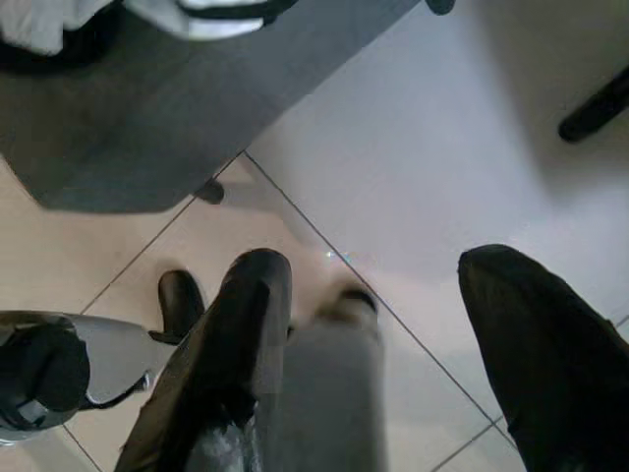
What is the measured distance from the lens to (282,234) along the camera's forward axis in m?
0.65

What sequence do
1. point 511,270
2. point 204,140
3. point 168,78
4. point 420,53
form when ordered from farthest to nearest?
1. point 420,53
2. point 204,140
3. point 168,78
4. point 511,270

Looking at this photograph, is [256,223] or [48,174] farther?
[256,223]

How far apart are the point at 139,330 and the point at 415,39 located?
545 millimetres

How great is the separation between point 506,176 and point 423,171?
0.12 meters

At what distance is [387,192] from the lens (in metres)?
0.62

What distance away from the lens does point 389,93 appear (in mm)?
600

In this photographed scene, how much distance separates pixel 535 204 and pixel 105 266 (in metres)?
0.71

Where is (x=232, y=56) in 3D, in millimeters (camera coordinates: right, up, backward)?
(-62, 132, -297)

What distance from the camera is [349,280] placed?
64.1cm

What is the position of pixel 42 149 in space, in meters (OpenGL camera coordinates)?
(-0.201, 0.061, -0.292)

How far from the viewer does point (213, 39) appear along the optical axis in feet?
0.88

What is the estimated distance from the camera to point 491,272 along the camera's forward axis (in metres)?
0.08

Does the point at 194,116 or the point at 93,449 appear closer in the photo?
the point at 194,116

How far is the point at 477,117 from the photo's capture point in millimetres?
589

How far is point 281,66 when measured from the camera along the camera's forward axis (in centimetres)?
36.0

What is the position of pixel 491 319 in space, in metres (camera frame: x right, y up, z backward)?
(0.038, -0.019, -0.085)

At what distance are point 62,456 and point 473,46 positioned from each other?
1.03 metres

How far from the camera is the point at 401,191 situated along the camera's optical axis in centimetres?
61.3

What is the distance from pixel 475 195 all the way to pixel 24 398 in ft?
1.90

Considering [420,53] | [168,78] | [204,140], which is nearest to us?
[168,78]

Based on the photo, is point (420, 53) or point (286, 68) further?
point (420, 53)

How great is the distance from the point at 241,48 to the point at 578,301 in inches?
11.36
